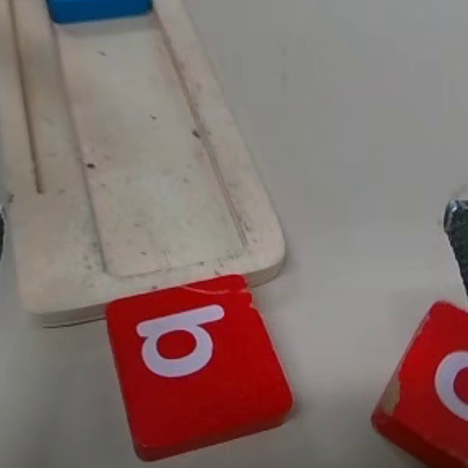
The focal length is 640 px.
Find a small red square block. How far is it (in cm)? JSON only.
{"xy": [202, 384], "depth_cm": 11.8}
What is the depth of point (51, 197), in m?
0.148
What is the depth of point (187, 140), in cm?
16.3
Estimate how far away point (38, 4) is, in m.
0.200
